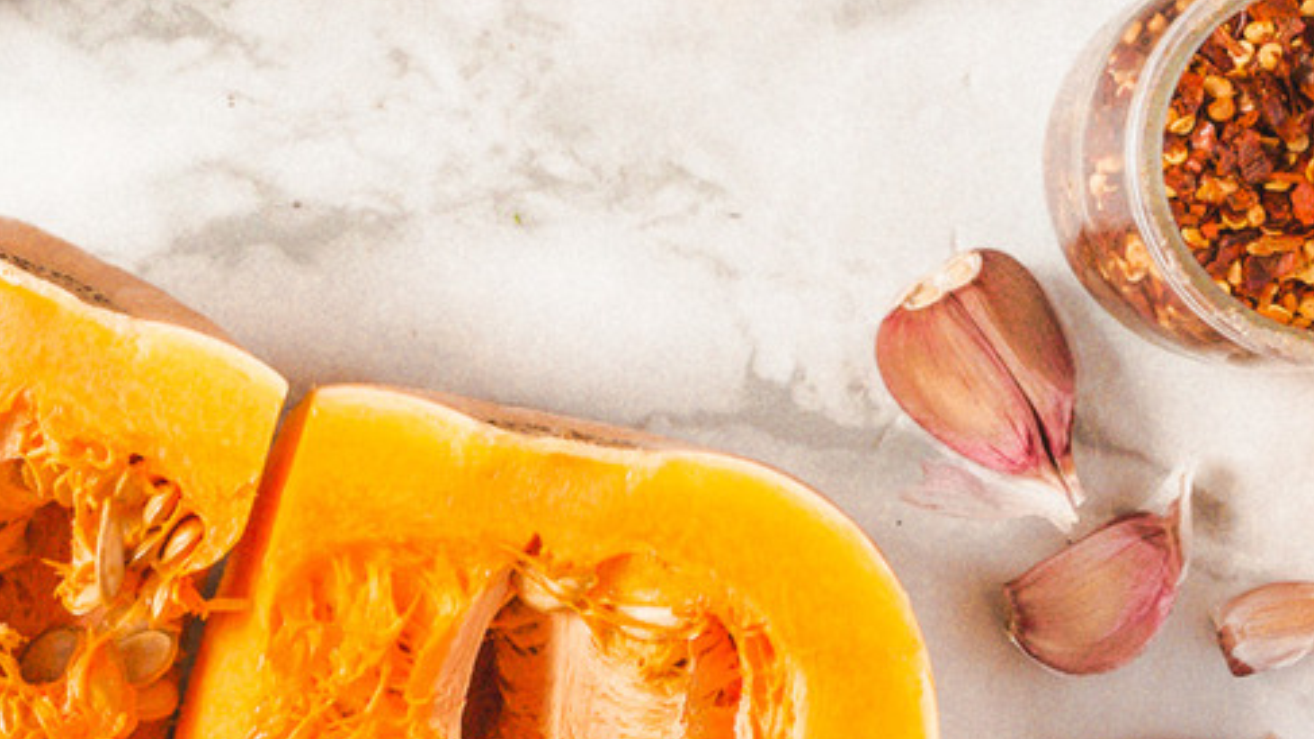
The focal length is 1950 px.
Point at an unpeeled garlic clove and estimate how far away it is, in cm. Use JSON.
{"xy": [988, 376], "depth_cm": 27.4}
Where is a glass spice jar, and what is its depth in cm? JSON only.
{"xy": [1299, 160], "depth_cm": 25.5}
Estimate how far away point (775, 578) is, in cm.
24.0
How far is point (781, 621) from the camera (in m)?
0.241
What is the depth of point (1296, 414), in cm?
28.7
